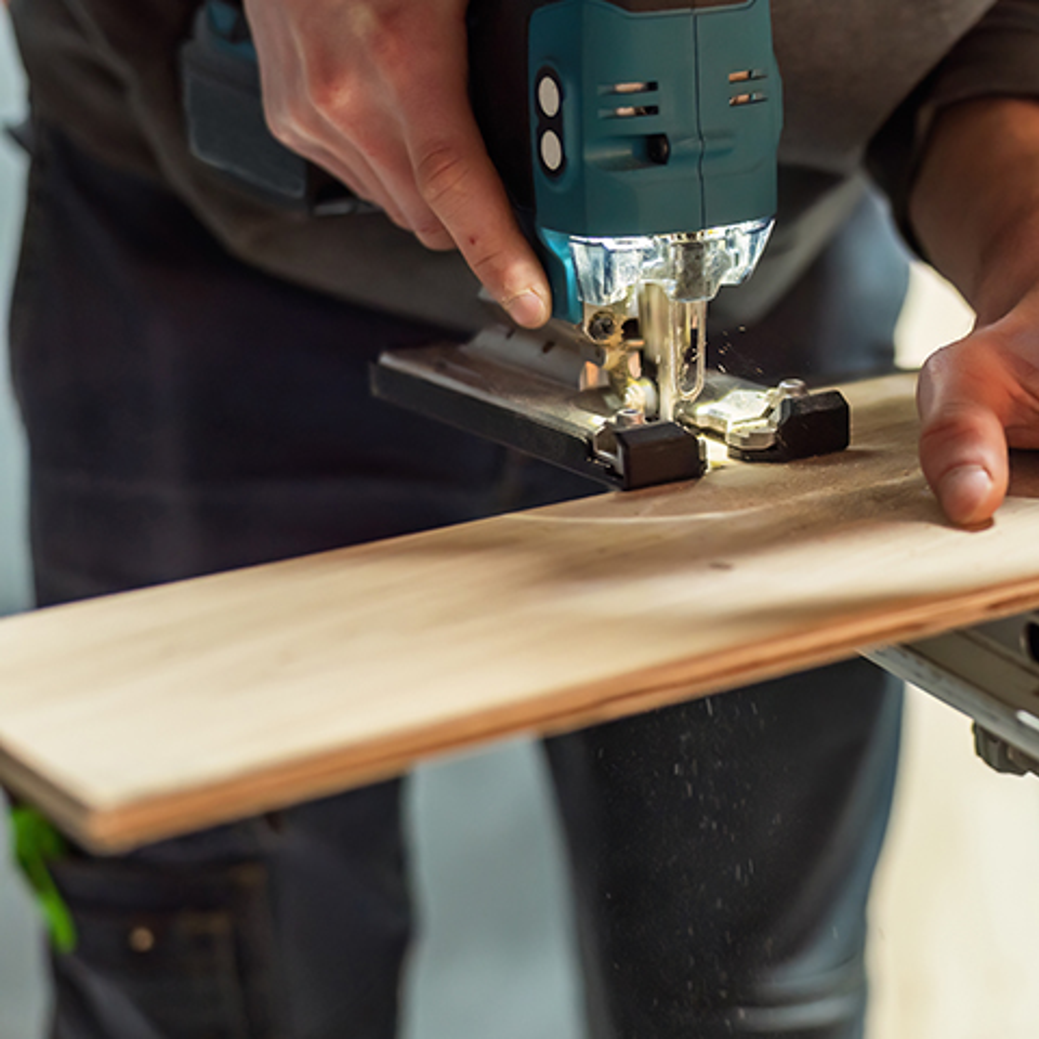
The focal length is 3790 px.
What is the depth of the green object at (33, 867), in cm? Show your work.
Endpoints: (38, 811), (53, 947)
True span ~ 4.2 cm
Span in the image = sqrt((53 - 38)**2 + (947 - 811)**2) = 137 px
Depth = focal length * true span / span in the image = 3790 * 4.2 / 137 = 116.2 cm
